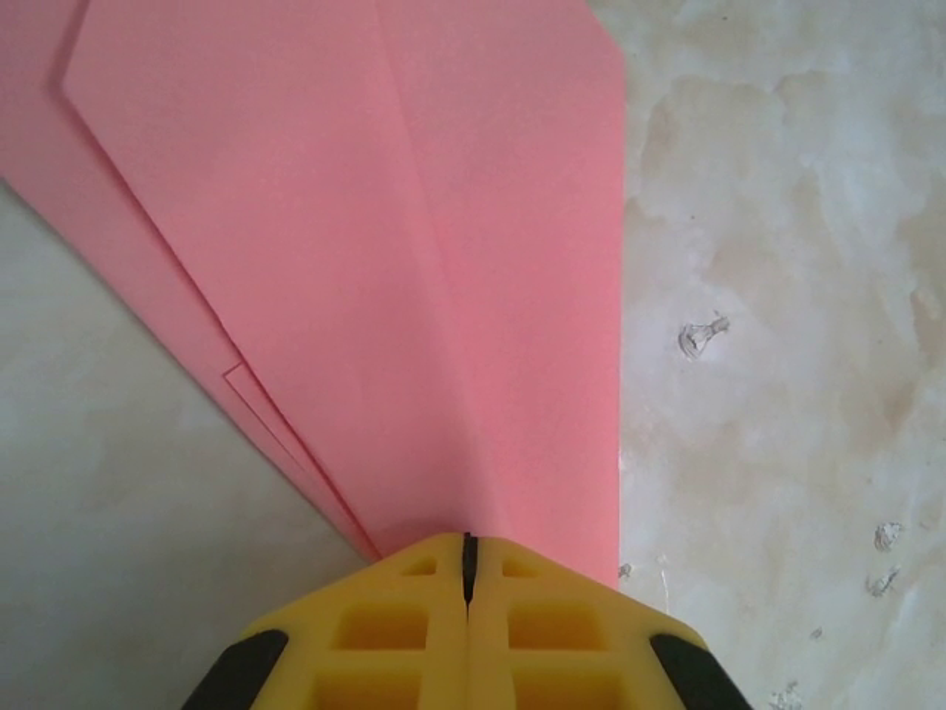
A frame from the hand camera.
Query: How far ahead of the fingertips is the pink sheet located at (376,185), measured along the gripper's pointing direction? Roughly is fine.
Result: Approx. 2 centimetres
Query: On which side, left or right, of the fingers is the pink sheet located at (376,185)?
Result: Left
